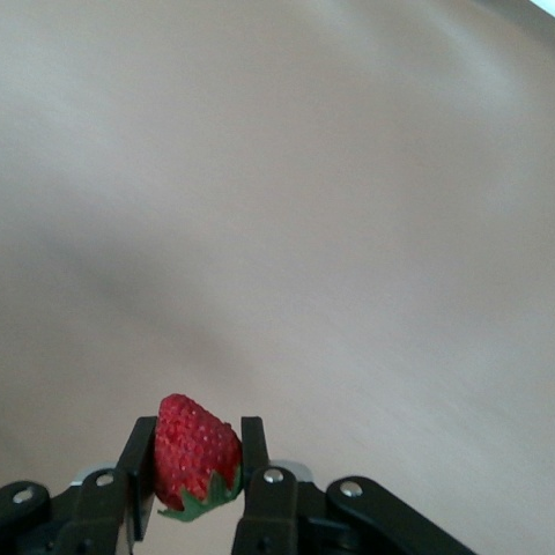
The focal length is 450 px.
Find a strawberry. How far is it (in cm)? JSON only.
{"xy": [197, 445], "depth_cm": 13.8}
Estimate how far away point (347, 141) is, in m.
0.315
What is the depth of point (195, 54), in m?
0.323
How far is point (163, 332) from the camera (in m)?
0.310
